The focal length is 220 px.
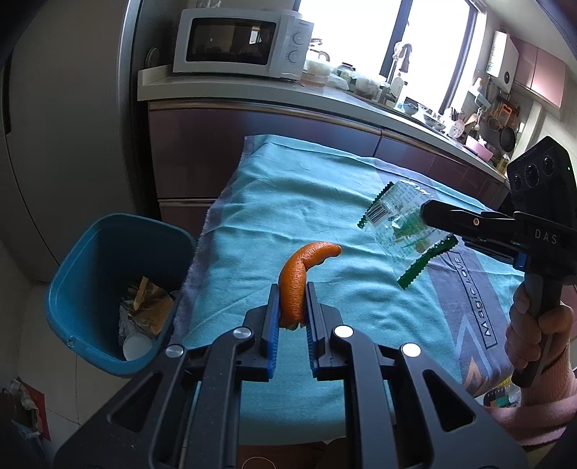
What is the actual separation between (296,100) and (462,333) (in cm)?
61.8

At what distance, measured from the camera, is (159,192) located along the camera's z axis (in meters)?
0.622

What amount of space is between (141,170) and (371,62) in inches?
54.17

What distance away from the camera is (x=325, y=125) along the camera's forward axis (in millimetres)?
599

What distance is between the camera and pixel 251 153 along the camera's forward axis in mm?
381

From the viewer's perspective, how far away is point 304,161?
362 millimetres

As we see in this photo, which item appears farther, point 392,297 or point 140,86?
point 140,86

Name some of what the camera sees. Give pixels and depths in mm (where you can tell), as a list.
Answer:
- blue bin (90, 259)
- orange peel (300, 277): 123 mm
- cloth (288, 202): 264 mm

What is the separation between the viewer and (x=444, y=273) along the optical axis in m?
0.243

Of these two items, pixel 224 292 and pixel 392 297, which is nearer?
pixel 224 292

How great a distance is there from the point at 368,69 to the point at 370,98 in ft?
0.903

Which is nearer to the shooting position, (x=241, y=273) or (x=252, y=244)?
(x=241, y=273)

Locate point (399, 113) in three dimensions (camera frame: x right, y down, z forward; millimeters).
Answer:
(646, -716, 1078)

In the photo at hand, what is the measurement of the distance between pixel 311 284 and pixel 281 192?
0.180 meters

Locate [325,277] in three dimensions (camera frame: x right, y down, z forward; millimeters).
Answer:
(30, 40, 195)

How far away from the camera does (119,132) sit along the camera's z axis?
37.0 cm

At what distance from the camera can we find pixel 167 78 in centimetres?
48.5

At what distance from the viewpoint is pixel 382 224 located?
0.162m
